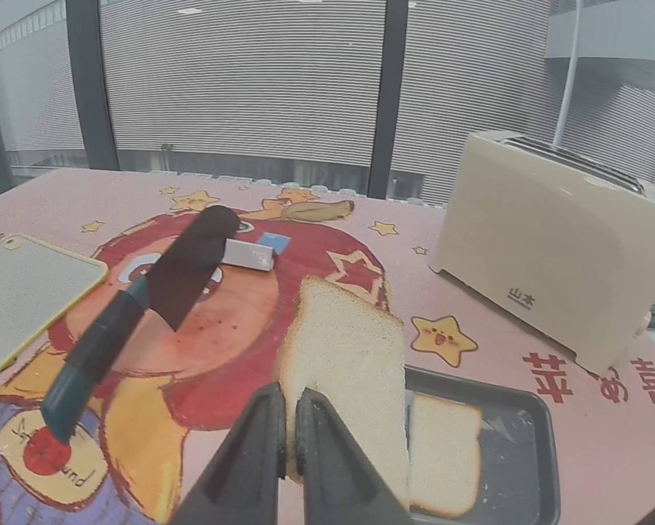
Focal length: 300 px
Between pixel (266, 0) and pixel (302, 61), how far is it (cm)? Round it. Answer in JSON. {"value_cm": 29}
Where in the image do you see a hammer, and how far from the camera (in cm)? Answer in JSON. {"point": null, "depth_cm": null}
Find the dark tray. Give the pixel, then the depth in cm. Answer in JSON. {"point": [526, 476], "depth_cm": 16}
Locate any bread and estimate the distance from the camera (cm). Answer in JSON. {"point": [345, 365], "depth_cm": 11}
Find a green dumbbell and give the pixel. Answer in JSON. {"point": null}
